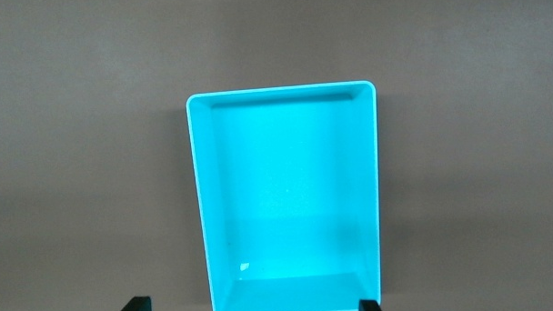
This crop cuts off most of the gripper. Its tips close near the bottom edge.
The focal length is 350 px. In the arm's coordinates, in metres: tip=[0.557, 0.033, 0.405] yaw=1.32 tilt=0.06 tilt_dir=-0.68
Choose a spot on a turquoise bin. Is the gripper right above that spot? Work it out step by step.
Turquoise bin: pixel (286, 158)
Where the gripper would land: (278, 173)
Error right in the image ≈ 0.013 m
Error up in the image ≈ 0.023 m
Image right, in the arm's axes = (cos(yaw), sin(yaw)) = (cos(1.32), sin(1.32)) = (0.248, 0.969)
Image up, in the arm's axes = (-sin(yaw), cos(yaw)) = (-0.969, 0.248)
Move = error right * image right + error up * image up = 0.013 * (0.248, 0.969) + 0.023 * (-0.969, 0.248) = (-0.019, 0.018) m
Goal = tip + move = (0.557, 0.033) + (-0.019, 0.018) = (0.538, 0.051) m
Distance to move = sqrt((-0.019)^2 + 0.018^2) = 0.026 m
Lined up (within 0.02 m)? 0.026 >= 0.02, so no
